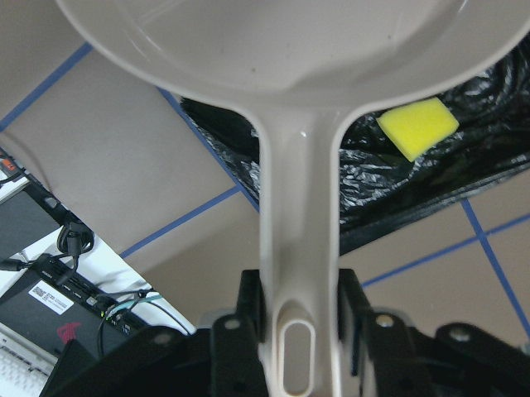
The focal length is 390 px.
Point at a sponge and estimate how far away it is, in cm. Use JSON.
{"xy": [415, 126], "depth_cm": 39.3}
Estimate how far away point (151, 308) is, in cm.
74.2
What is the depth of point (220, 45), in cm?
19.8
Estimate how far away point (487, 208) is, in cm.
51.0
